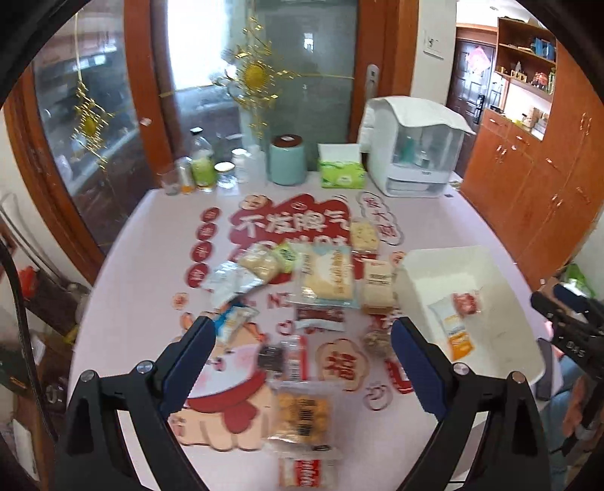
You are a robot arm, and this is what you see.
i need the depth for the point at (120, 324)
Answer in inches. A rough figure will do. 14in
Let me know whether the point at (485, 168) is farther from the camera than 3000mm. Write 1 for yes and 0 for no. 0
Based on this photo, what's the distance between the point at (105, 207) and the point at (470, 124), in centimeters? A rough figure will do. 371cm
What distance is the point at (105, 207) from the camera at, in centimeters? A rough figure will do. 109cm
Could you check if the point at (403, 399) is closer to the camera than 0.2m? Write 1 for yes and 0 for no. 0
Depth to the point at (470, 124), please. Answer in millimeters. 1943mm
